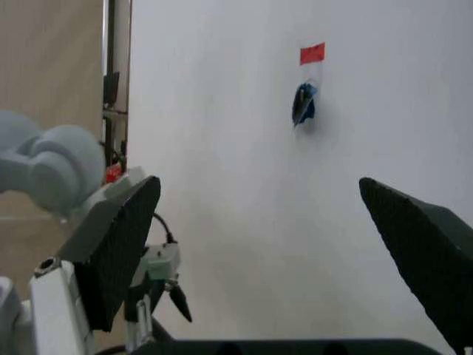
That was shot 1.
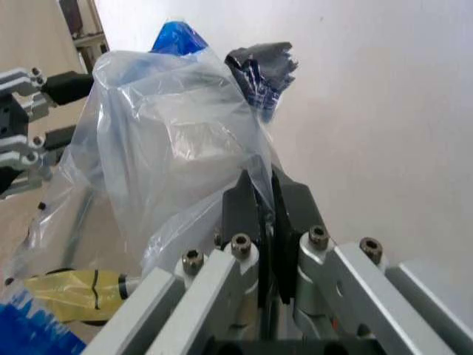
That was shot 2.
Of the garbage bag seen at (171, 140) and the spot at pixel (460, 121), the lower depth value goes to the garbage bag seen at (171, 140).
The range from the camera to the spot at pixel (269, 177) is 0.12 meters.
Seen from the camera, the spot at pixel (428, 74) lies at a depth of 0.32 meters.
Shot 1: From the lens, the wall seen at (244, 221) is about 0.59 meters away.
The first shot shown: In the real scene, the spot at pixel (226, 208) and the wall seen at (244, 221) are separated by 0.06 meters, point to point.
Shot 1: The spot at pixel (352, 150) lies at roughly 0.42 meters from the camera.
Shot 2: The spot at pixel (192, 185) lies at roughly 0.13 meters from the camera.
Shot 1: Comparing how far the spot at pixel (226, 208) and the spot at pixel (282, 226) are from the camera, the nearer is the spot at pixel (282, 226).
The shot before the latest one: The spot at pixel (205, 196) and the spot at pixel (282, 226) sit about 0.25 meters from each other.
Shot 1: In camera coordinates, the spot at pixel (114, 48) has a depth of 3.93 meters.
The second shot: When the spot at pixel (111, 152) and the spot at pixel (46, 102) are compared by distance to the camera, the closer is the spot at pixel (111, 152).
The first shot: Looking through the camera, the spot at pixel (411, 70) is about 0.37 meters away.
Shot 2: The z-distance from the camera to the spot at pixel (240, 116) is 0.13 meters.
